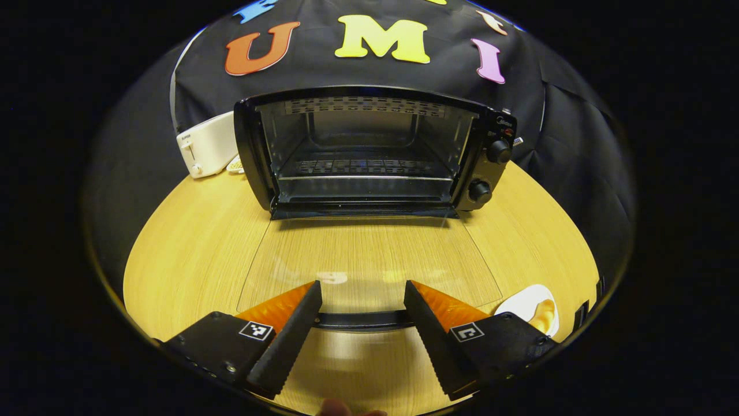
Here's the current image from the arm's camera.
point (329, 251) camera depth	0.21 m
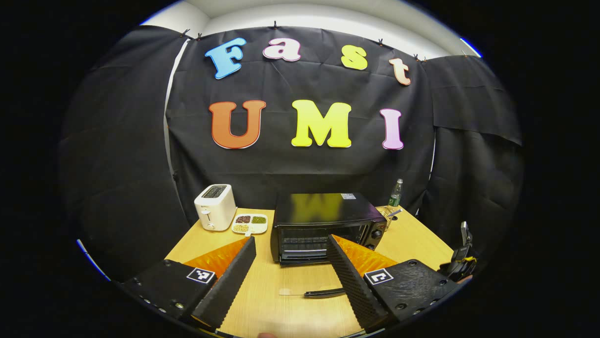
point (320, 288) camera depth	0.31 m
